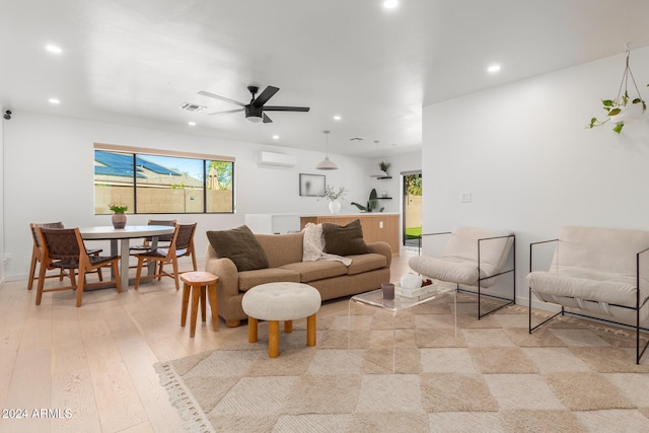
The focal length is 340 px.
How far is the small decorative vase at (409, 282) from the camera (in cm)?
259.0
